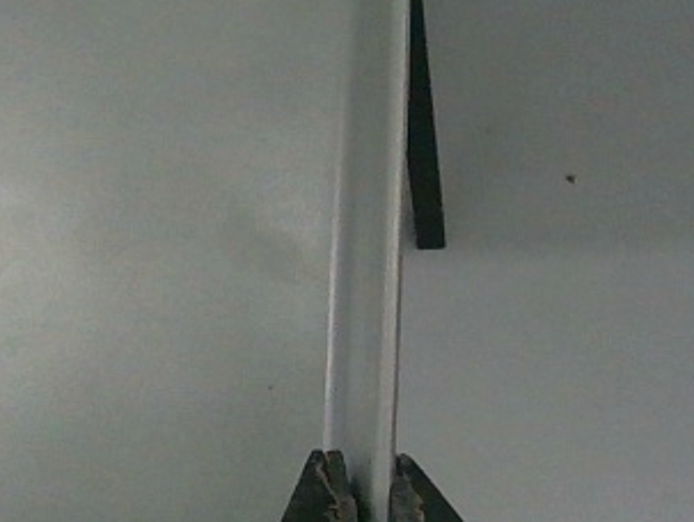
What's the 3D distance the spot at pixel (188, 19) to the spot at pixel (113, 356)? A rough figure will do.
2 in
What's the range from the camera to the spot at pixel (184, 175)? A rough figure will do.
5 in
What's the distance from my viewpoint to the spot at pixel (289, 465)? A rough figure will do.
4 in
